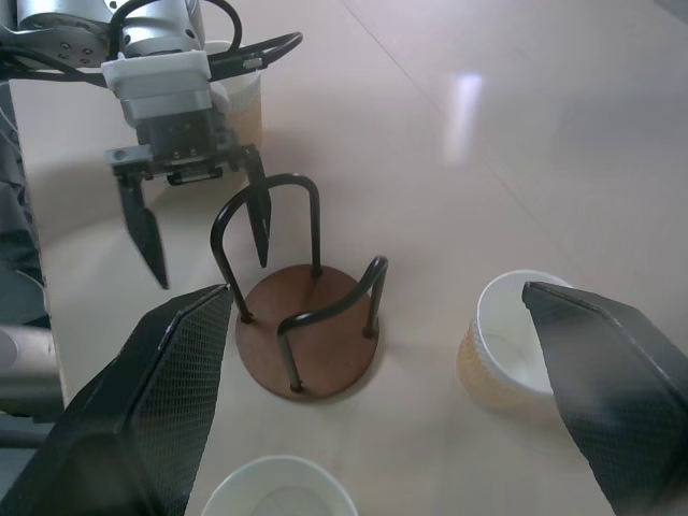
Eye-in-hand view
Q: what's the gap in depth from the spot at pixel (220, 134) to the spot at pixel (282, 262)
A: ~8.3cm.
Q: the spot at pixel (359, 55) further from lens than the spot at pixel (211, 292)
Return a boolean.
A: True
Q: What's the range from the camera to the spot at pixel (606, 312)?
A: ~7.5cm.
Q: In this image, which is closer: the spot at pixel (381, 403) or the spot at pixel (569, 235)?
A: The spot at pixel (381, 403).
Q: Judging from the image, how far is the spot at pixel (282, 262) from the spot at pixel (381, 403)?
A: ~13.0cm.
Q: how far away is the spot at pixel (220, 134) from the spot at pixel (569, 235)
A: ~29.9cm.
